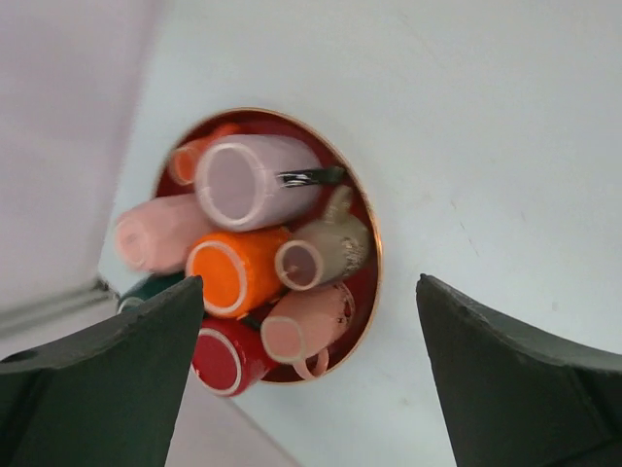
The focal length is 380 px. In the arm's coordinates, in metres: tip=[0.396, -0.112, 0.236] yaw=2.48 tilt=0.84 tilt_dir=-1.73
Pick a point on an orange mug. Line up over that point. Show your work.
Orange mug: pixel (234, 262)
Going straight down, the gripper lands at: (429, 213)
Offset right in the image ≈ -0.149 m
Offset up in the image ≈ -0.040 m
Image right, in the arm's axes = (cos(yaw), sin(yaw)) = (cos(2.48), sin(2.48)) = (-0.789, 0.614)
Image up, in the arm's axes = (-sin(yaw), cos(yaw)) = (-0.614, -0.789)
Move = offset right * image right + offset up * image up = -0.149 * (-0.789, 0.614) + (-0.040) * (-0.614, -0.789) = (0.142, -0.060) m
Goal = tip + move = (0.396, -0.112) + (0.142, -0.060) = (0.538, -0.172) m
Distance to move = sqrt(0.142^2 + (-0.060)^2) = 0.154 m
Lined up already (within 0.02 m)? 0.154 >= 0.02, so no
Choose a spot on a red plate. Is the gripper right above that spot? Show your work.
Red plate: pixel (256, 121)
Going straight down, the gripper lands at: (429, 213)
Offset right in the image ≈ -0.173 m
Offset up in the image ≈ 0.088 m
Image right, in the arm's axes = (cos(yaw), sin(yaw)) = (cos(2.48), sin(2.48)) = (-0.789, 0.614)
Image up, in the arm's axes = (-sin(yaw), cos(yaw)) = (-0.614, -0.789)
Move = offset right * image right + offset up * image up = -0.173 * (-0.789, 0.614) + 0.088 * (-0.614, -0.789) = (0.082, -0.176) m
Goal = tip + move = (0.396, -0.112) + (0.082, -0.176) = (0.478, -0.288) m
Distance to move = sqrt(0.082^2 + (-0.176)^2) = 0.194 m
Lined up (within 0.02 m)? 0.194 >= 0.02, so no
